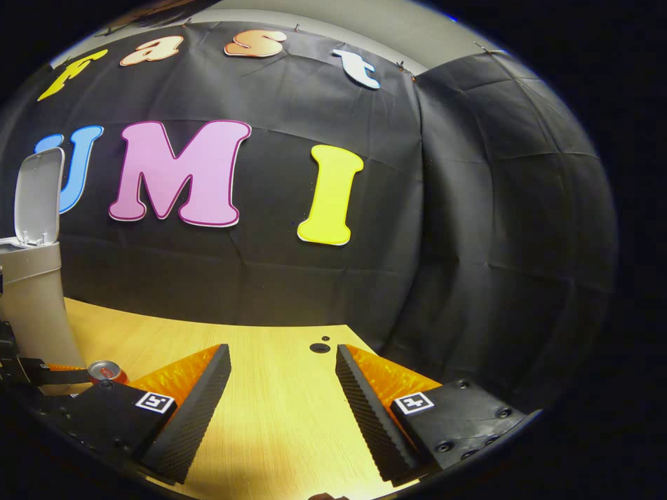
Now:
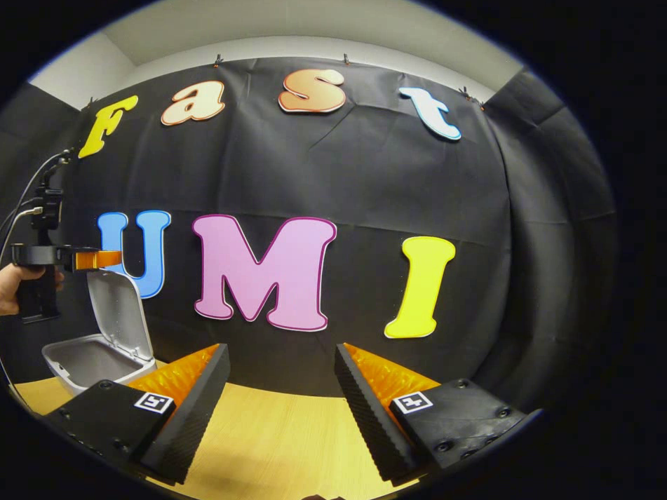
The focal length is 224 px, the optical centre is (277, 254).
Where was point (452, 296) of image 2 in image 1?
[364, 210]
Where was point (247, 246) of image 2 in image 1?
[168, 144]
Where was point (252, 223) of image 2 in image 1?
[176, 126]
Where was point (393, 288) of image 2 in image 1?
[304, 188]
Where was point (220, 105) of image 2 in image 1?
[174, 51]
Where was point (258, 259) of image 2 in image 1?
[176, 155]
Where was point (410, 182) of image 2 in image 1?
[323, 107]
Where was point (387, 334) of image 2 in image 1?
[300, 235]
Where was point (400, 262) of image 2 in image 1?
[310, 164]
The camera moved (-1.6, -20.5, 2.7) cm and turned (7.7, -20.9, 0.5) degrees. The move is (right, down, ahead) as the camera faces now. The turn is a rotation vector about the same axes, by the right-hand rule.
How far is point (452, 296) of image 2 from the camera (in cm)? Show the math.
Match in image 1: (364, 210)
Lens distortion: too large to triangulate
Depth by eye ≈ 44.4 cm
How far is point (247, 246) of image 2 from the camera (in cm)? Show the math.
Match in image 1: (168, 144)
Lens distortion: too large to triangulate
Depth by eye ≈ 49.2 cm
